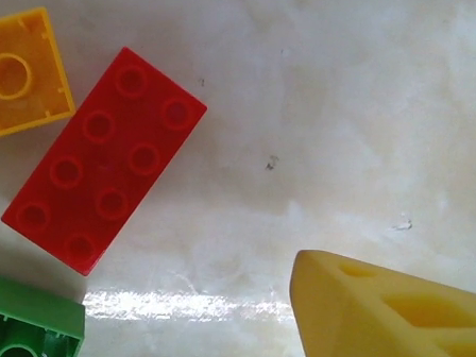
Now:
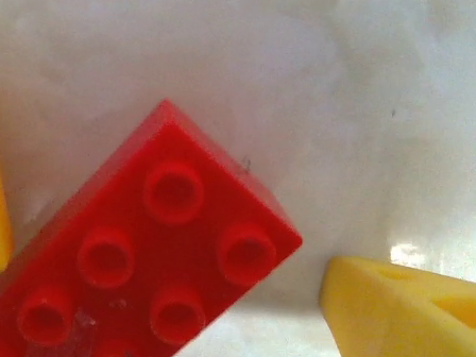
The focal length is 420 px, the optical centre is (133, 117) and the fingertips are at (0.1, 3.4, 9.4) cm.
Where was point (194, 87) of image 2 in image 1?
[169, 34]
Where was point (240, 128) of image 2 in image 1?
[197, 59]
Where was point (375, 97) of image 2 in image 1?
[271, 42]
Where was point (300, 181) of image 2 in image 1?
[233, 92]
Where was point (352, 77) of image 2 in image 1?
[257, 30]
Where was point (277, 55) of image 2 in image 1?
[215, 17]
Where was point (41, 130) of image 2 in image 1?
[81, 57]
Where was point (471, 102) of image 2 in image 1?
[322, 46]
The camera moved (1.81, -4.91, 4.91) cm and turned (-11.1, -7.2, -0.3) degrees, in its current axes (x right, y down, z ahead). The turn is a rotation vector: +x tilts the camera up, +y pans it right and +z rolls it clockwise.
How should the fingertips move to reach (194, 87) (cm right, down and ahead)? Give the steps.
In image 1: (169, 34)
Lens distortion: small
Corrected for the turn = (169, 34) rotated by (11.1, 7.2, 0.3) degrees = (228, -57)
Shift in y = -57 - 87 = -144 px
Pixels from centre = -57 - 117 = -174 px
Depth = (focal length × move down - pixels from centre × move ahead) / shift = (420 × (-4.91) - (-174) × 4.91) / (-144) = (-2062.2 - (-854.34)) / (-144) = -1207.86 / (-144) = 8.4 cm
Right of the camera = (x - centre x) × depth / focal length = (194 - 133) × 8.4 / 420 = 1.2 cm
Down from the camera = (y - centre y) × depth / focal length = (87 - 117) × 8.4 / 420 = -0.6 cm
Offset = (right, down, depth) - fingertips = (1.2, -0.6, 8.4) - (0.1, 3.4, 9.4) = (1.1, -4.0, -1.0) cm
Between the fingers? no
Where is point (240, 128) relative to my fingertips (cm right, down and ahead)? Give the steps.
In image 1: (197, 59)
Lens distortion: small
Corrected for the turn = (197, 59) rotated by (11.1, 7.2, 0.3) degrees = (258, -30)
Shift in y = -30 - 128 = -158 px
Pixels from centre = -30 - 117 = -147 px
Depth = (focal length × move down - pixels from centre × move ahead) / shift = (420 × (-4.91) - (-147) × 4.91) / (-158) = (-2062.2 - (-721.77)) / (-158) = -1340.43 / (-158) = 8.5 cm
Right of the camera = (x - centre x) × depth / focal length = (240 - 133) × 8.5 / 420 = 2.2 cm
Down from the camera = (y - centre y) × depth / focal length = (128 - 117) × 8.5 / 420 = 0.2 cm
Offset = (right, down, depth) - fingertips = (2.2, 0.2, 8.5) - (0.1, 3.4, 9.4) = (2.1, -3.2, -0.9) cm
Between the fingers? no
